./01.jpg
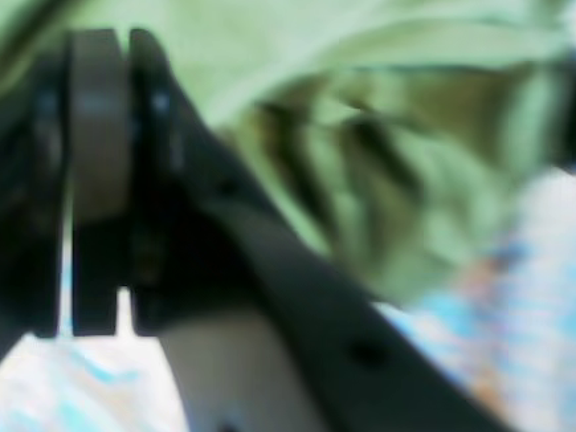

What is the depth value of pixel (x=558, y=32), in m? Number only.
0.333
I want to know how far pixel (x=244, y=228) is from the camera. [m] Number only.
0.083
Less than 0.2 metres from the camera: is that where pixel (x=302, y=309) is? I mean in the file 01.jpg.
yes
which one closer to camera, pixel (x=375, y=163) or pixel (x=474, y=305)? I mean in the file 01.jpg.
pixel (x=375, y=163)
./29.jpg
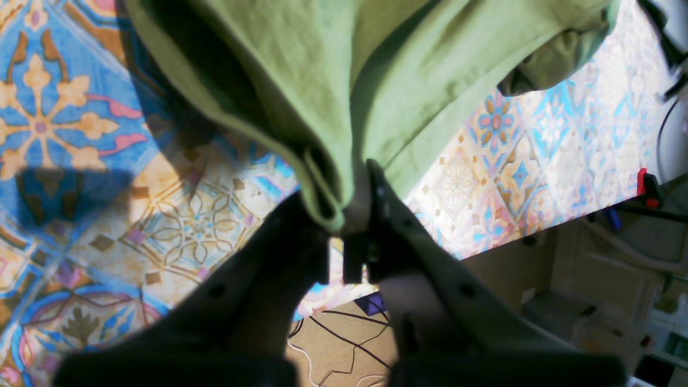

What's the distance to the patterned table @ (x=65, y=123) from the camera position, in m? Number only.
0.144
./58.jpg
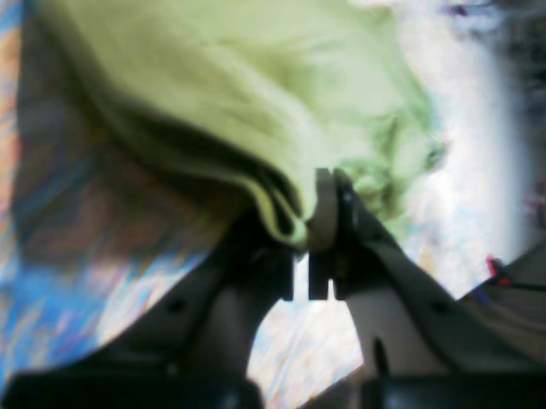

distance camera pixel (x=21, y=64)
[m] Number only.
0.230
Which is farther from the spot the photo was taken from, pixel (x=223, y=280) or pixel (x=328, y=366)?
pixel (x=328, y=366)
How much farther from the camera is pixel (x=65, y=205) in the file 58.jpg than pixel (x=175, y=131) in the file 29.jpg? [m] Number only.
0.068
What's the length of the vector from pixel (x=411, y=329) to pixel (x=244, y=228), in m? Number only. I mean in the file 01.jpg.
0.341
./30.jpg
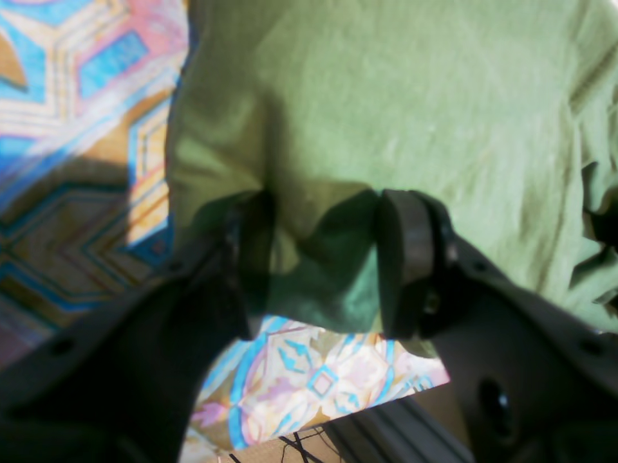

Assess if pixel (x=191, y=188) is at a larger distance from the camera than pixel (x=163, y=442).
yes
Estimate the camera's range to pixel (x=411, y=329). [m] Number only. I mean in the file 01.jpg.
0.413
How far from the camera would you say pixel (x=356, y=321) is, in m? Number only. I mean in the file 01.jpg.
0.074
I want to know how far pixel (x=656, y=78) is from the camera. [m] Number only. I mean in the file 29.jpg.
0.553
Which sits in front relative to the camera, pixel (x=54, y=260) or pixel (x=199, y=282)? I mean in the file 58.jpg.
pixel (x=199, y=282)
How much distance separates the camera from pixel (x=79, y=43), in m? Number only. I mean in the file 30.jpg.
0.096
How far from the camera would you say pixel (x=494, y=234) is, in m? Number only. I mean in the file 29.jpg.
0.359
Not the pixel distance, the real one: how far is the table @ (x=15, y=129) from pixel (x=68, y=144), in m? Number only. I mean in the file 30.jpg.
0.011
